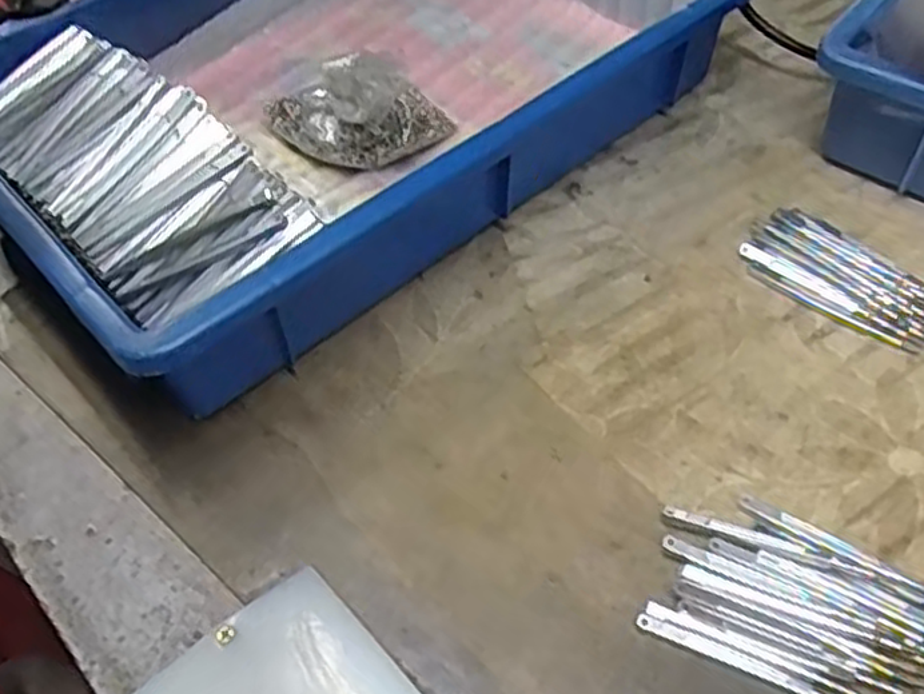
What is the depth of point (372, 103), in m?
0.479
